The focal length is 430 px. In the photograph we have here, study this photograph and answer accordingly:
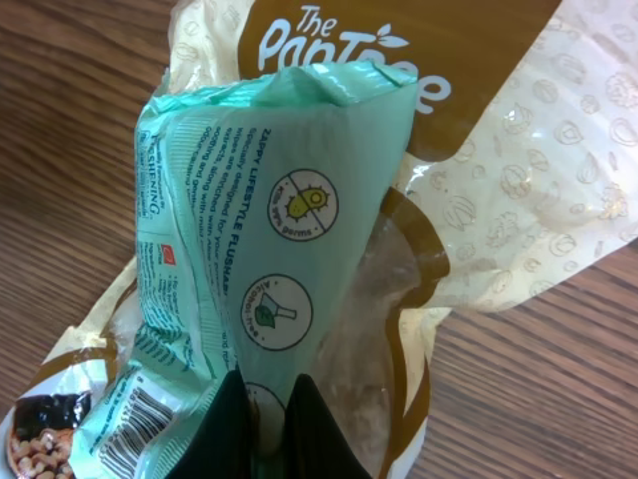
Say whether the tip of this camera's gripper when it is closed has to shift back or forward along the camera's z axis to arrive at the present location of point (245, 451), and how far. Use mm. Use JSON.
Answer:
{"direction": "back", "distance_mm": 23}

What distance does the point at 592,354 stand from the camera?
0.154 meters

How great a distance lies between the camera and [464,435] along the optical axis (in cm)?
16.0

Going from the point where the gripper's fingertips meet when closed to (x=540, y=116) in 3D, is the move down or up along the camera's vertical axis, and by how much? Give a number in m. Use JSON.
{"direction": "up", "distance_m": 0.073}

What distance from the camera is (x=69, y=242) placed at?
0.165 metres

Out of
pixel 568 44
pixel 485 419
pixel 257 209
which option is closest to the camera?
pixel 257 209

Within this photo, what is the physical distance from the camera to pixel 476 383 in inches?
6.22

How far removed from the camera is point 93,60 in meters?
0.157

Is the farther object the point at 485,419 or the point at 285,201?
the point at 485,419

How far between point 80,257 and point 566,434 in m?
0.192

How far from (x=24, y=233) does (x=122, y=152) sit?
0.181 feet

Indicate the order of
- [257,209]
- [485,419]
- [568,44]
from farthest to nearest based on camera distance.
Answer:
[485,419]
[568,44]
[257,209]

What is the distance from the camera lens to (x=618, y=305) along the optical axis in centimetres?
15.2

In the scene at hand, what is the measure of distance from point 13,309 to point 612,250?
0.225 m

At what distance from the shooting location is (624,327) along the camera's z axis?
152 millimetres

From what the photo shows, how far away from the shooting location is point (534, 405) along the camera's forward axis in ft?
0.516

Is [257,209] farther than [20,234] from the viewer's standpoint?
No

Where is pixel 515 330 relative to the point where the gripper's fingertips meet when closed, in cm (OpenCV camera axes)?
(7.6, -0.3, 6.1)

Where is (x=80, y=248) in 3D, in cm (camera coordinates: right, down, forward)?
(-9.5, 0.3, 16.4)

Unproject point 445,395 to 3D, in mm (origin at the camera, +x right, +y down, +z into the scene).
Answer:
(45, 56, 159)

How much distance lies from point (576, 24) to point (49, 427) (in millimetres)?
226

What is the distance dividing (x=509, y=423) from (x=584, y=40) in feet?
0.424

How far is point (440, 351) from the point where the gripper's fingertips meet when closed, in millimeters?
82

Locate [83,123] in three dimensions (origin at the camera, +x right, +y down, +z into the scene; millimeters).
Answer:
(-92, -45, 160)

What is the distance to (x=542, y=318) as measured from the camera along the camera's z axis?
154 millimetres
